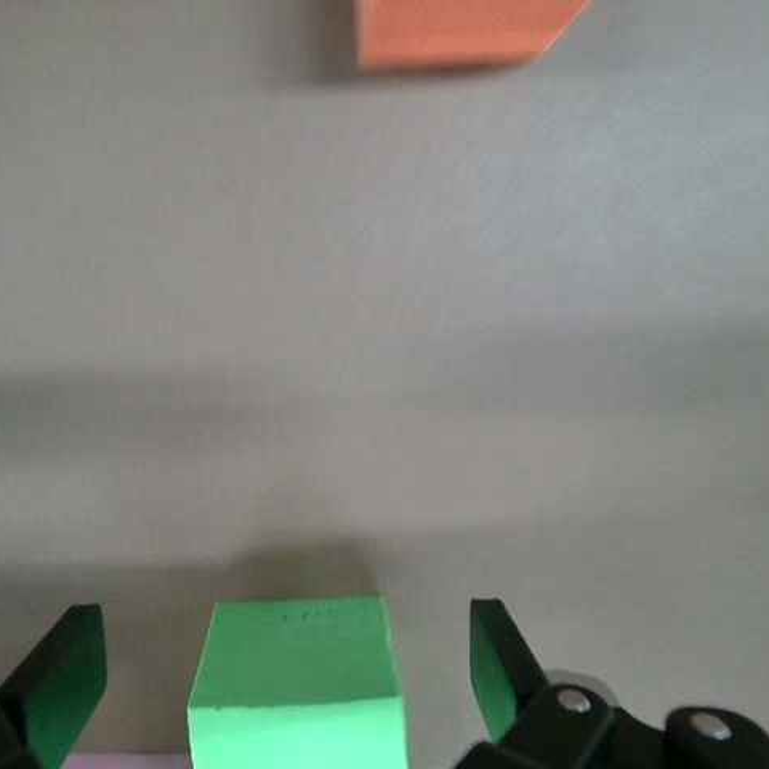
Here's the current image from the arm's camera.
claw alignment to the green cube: right by 0.001 m; down by 0.023 m
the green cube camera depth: 0.171 m
